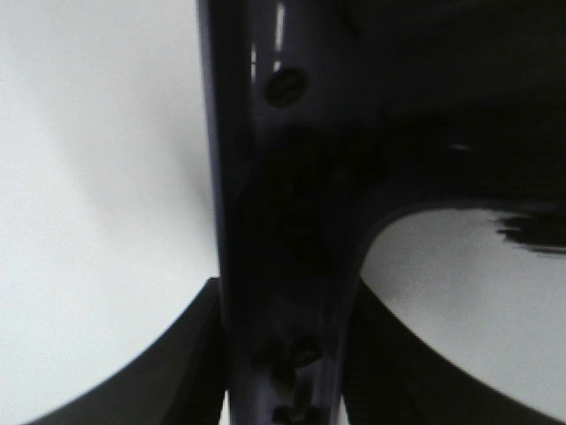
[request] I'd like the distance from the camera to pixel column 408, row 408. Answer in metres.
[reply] Roughly 0.064 m from the viewpoint.
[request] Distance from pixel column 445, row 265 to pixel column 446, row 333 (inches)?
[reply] Around 1.2 in.
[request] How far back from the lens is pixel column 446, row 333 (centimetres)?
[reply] Approximately 15.9 cm.
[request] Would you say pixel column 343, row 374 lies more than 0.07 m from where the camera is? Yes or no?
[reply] yes
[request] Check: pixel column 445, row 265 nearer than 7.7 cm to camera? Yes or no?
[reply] no
